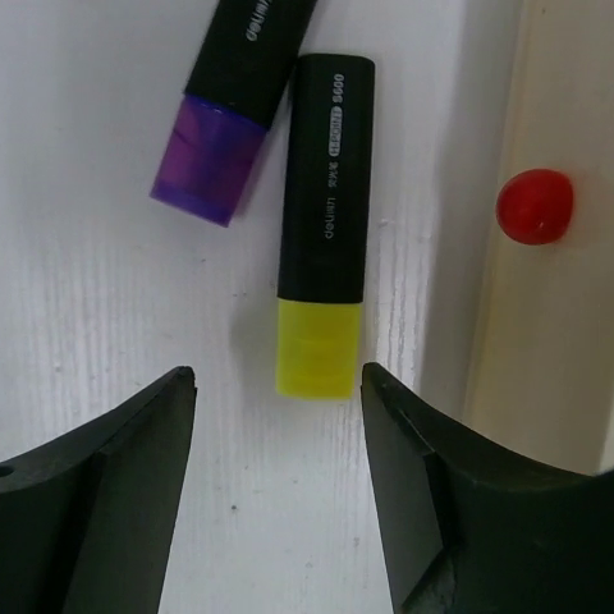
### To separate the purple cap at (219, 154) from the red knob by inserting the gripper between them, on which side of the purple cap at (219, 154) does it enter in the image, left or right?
right

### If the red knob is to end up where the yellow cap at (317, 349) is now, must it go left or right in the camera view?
left

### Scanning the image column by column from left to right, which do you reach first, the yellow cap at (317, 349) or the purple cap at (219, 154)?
the purple cap

